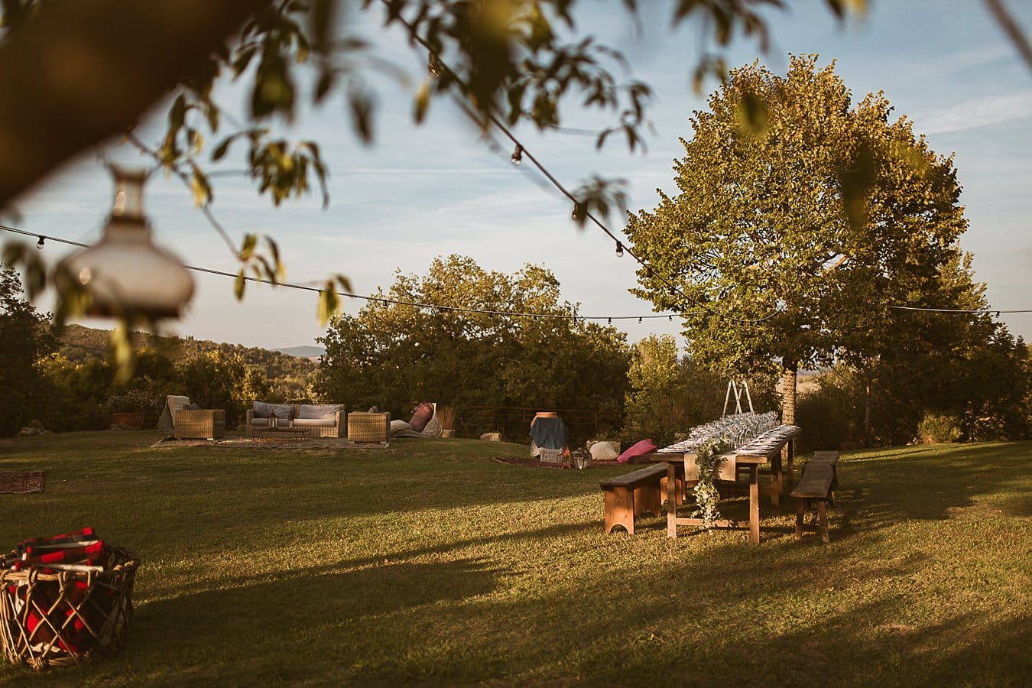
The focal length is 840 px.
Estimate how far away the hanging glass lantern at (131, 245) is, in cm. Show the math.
Edge pixels: (117, 166), (117, 317)
Real size ≈ 21.9 cm
Apparent size = 317 - 166 = 151 px
Depth = focal length × real size / apparent size = 840 × 21.9 / 151 = 121.8 cm
